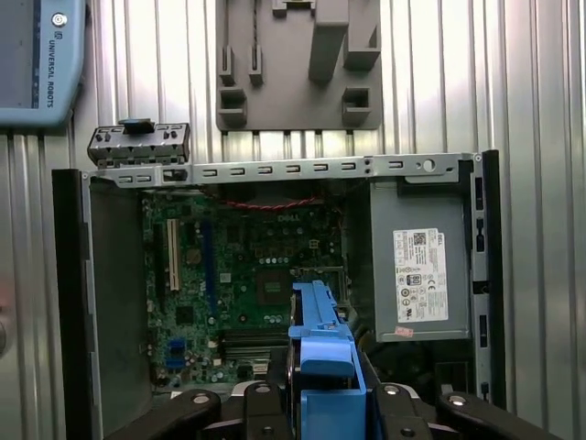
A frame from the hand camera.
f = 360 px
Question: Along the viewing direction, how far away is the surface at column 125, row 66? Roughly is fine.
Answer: ~46 centimetres

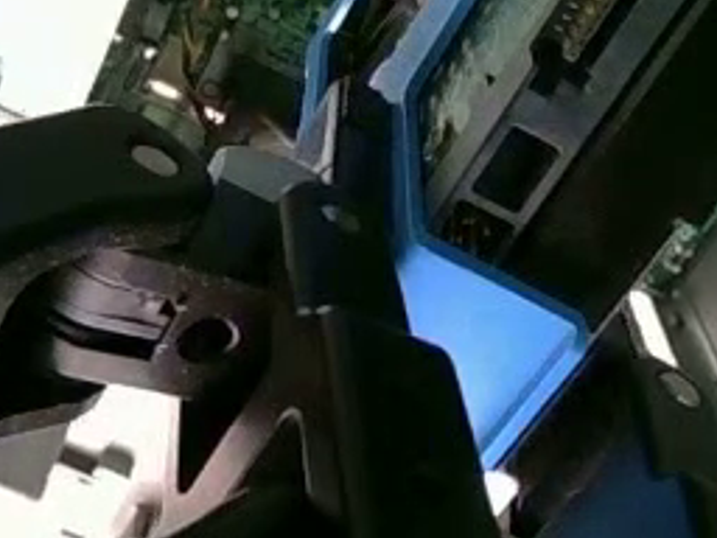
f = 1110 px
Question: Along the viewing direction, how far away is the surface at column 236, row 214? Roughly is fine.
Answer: ~12 centimetres

